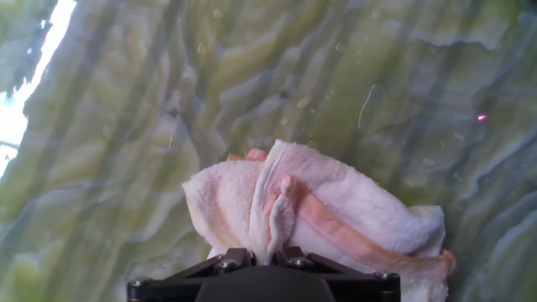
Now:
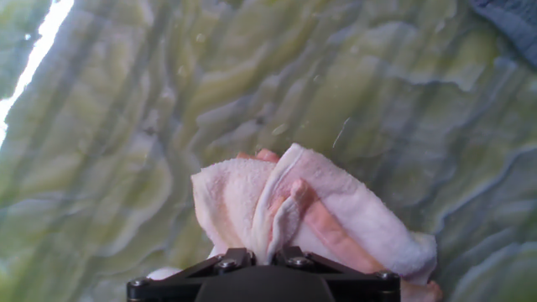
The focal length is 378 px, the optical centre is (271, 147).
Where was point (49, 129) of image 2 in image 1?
[71, 117]
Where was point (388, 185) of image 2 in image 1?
[417, 151]
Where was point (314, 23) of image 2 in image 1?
out of view
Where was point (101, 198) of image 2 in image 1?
[129, 183]
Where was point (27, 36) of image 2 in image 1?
[43, 23]
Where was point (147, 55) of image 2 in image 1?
[165, 35]
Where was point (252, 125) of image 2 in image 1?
[277, 99]
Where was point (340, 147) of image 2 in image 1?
[367, 115]
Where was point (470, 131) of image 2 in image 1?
[498, 90]
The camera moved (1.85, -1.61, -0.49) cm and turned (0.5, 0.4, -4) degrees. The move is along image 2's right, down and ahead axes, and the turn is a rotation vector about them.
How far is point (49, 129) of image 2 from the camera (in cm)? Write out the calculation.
Match in image 1: (71, 117)
Lens distortion: small
With the camera's turn undone = (71, 117) rotated by (-0.5, -0.4, 4) degrees = (70, 106)
Disparity in y = 106 - 129 = -23 px
Pixels from centre = 106 - 147 = -41 px
Depth = (focal length · move down - pixels from centre · move ahead) / disparity = (378 · (-1.61) - (-41) · (-0.49)) / (-23) = (-608.58 - 20.09) / (-23) = -628.67 / (-23) = 27.3 cm
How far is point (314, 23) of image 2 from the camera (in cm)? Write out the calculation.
Match in image 1: out of view, so can't triangulate
Depth ≈ 28.2 cm
